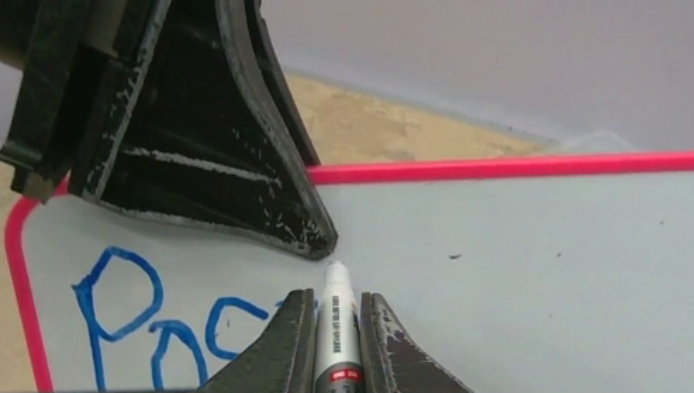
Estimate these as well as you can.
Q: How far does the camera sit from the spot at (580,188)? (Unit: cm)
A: Roughly 21.4 centimetres from the viewpoint.
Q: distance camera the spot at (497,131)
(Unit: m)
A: It's about 0.652 metres away.
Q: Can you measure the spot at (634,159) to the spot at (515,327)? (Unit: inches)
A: Around 2.9 inches, point to point.
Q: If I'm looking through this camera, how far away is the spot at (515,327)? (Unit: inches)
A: It's about 8.9 inches away.
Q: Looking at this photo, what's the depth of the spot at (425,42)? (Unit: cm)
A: Somewhere near 66.6 centimetres.
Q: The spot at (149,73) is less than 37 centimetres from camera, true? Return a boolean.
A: True
